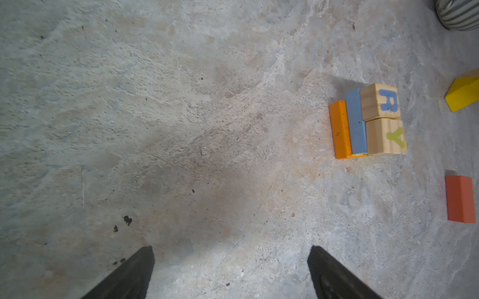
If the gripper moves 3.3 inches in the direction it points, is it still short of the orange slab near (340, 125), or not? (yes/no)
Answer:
yes
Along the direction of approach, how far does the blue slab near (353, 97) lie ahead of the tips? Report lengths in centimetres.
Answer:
approximately 11.6 centimetres
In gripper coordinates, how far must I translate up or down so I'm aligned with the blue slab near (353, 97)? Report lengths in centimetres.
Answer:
up by 6.4 centimetres
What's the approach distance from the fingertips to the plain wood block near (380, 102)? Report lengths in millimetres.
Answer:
approximately 93 millimetres
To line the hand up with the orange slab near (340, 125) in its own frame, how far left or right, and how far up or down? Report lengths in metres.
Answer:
right by 0.118 metres and up by 0.038 metres
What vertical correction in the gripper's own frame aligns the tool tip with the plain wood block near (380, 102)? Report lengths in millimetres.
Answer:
up by 63 millimetres
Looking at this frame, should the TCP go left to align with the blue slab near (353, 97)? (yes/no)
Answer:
no
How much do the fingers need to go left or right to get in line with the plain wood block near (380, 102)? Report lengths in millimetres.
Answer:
right by 136 millimetres
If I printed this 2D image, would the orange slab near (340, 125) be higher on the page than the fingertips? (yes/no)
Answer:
yes
